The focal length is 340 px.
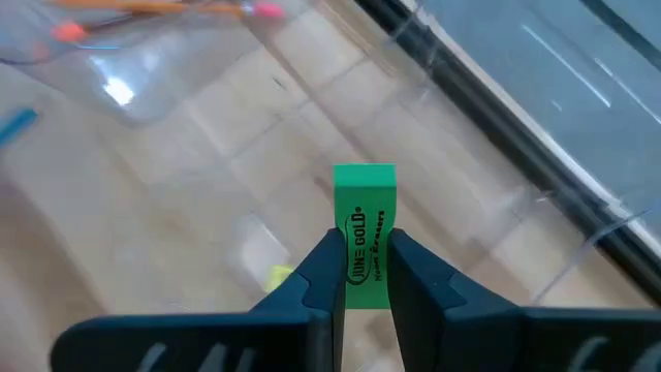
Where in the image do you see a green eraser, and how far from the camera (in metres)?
(364, 233), 0.101 metres

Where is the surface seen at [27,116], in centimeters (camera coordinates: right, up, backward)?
(-25.1, 5.7, -26.8)

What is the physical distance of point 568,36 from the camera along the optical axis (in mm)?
307

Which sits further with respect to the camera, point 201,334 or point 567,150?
point 567,150

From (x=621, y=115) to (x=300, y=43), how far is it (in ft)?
0.954

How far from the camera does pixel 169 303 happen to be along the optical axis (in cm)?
24.2

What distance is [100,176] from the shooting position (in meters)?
0.260

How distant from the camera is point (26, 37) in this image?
283mm

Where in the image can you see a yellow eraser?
[276, 278]

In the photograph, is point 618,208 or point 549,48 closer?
point 618,208

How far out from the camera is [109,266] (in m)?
0.246

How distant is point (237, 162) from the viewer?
10.55 inches

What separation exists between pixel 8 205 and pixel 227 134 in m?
0.172

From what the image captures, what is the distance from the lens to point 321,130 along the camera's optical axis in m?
0.277

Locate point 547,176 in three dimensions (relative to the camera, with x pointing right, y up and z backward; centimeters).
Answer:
(17.5, 0.9, -27.5)

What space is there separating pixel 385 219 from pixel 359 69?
0.222 metres

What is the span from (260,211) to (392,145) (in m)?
0.120

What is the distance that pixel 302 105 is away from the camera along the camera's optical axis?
281 mm

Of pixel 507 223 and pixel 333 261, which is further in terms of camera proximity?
pixel 507 223
